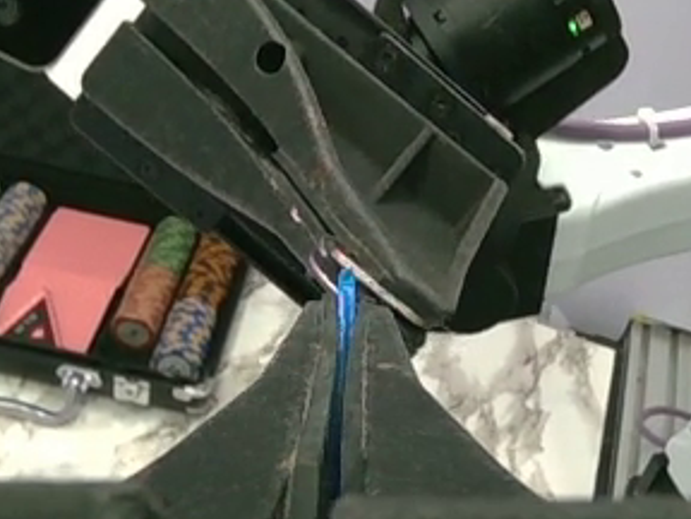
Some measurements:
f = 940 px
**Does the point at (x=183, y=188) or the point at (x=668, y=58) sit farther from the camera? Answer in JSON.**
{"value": "point at (x=668, y=58)"}

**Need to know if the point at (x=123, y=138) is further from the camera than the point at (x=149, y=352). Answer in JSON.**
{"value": false}

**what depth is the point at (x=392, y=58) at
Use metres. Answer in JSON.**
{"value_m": 0.240}

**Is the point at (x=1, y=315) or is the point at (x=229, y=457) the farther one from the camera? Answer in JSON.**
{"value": "point at (x=1, y=315)"}

